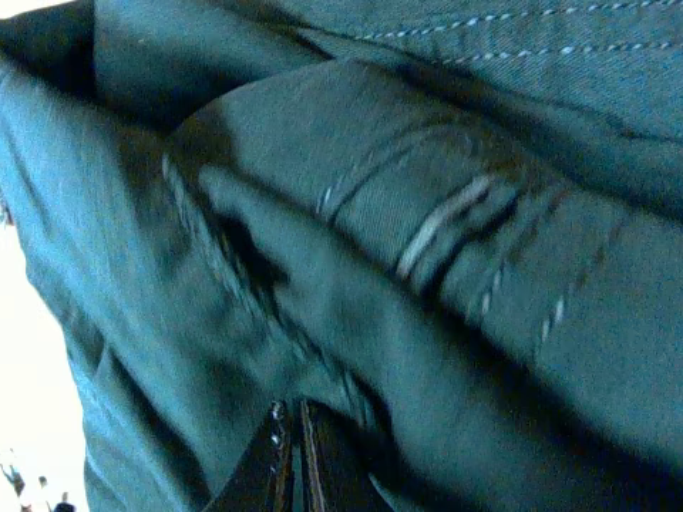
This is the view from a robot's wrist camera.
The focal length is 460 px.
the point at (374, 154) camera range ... 9.9 centimeters
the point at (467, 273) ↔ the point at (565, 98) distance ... 4.0 centimeters
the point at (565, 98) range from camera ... 9.4 centimeters
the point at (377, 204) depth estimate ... 9.7 centimeters
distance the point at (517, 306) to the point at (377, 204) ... 3.3 centimeters
